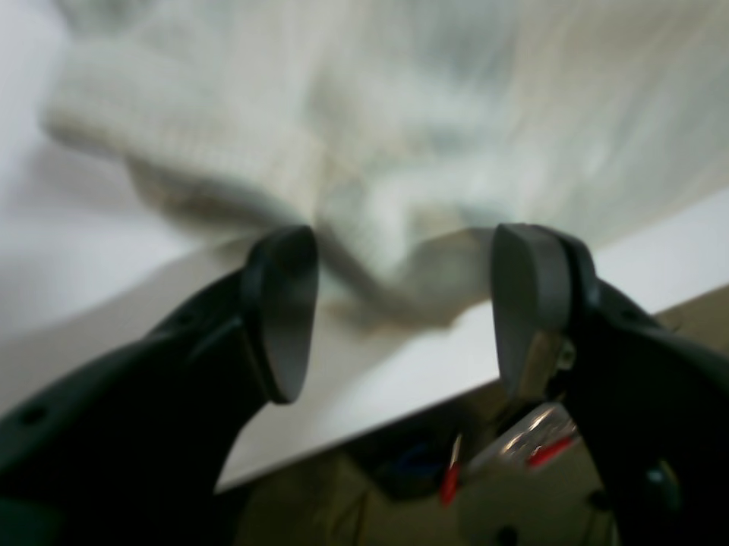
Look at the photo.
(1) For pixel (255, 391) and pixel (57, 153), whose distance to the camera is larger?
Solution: Pixel (57, 153)
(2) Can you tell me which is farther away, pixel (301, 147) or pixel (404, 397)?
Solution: Pixel (404, 397)
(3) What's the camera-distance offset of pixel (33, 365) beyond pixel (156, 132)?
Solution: 5cm
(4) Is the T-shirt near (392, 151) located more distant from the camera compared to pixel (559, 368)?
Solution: Yes
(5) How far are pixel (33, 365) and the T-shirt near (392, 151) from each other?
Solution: 16cm
